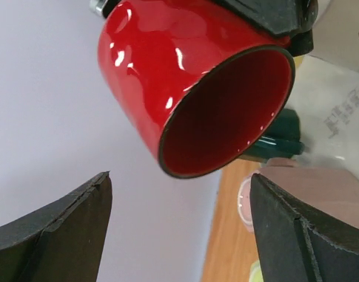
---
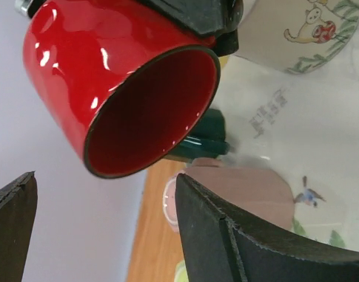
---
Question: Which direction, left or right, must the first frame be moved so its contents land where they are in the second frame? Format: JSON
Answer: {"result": "left"}

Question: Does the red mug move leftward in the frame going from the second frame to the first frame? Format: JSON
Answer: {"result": "no"}

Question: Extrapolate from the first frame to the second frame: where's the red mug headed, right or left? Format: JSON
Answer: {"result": "left"}

